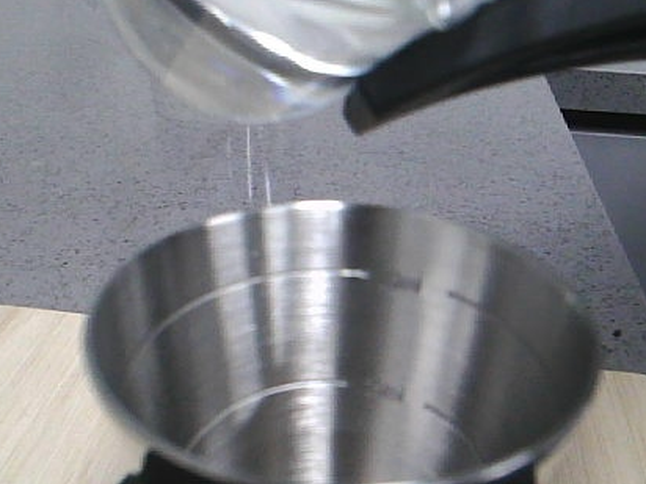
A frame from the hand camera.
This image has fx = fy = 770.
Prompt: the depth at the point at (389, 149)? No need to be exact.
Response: Around 538 mm

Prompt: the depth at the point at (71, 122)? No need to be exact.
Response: Around 558 mm

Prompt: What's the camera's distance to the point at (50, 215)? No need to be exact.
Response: Around 437 mm

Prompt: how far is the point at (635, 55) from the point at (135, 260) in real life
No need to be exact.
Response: Around 86 mm

